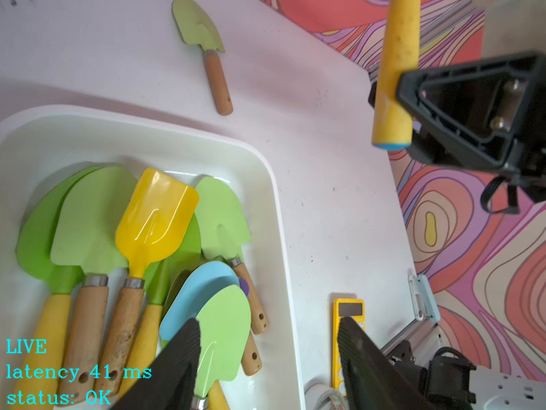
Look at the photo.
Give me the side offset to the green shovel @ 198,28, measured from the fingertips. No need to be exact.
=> left by 10 centimeters
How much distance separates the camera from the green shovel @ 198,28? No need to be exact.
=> about 34 centimeters
